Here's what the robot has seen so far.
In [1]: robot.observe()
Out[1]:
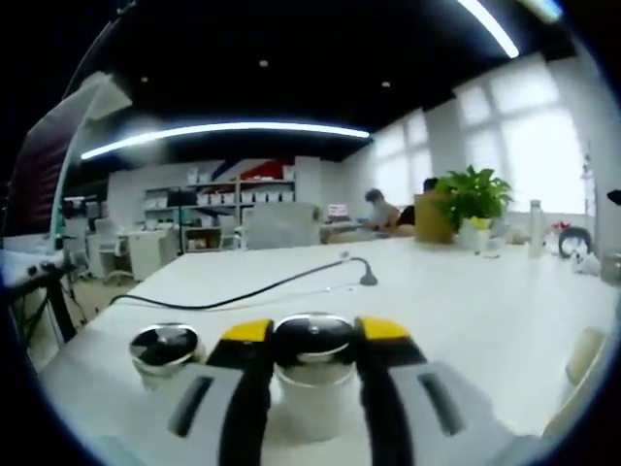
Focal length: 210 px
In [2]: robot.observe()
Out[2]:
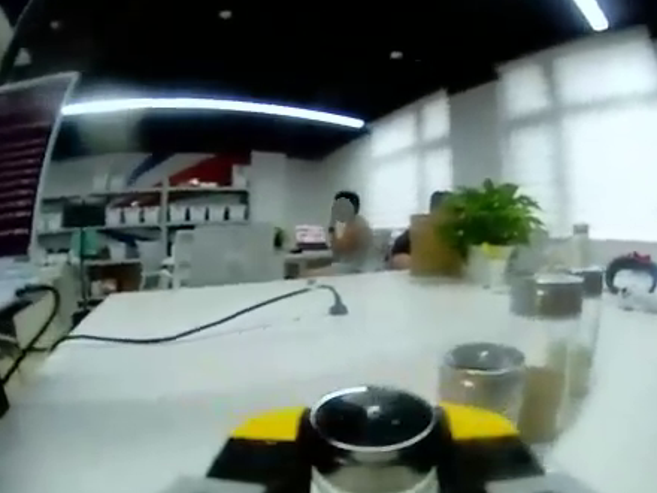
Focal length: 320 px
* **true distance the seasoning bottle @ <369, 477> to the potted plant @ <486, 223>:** 1.0 m
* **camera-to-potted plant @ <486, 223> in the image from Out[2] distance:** 0.9 m
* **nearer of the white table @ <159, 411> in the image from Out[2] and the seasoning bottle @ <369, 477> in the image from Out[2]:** The seasoning bottle
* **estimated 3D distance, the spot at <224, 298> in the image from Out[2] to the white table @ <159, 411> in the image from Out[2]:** 0.6 m
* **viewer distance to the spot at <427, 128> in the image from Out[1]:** 2.6 m
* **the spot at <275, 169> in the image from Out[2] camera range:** 5.6 m
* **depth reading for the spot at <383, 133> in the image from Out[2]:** 4.3 m
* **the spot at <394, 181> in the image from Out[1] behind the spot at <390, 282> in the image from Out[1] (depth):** 3.2 m
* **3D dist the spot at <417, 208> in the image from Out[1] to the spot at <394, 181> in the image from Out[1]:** 3.0 m
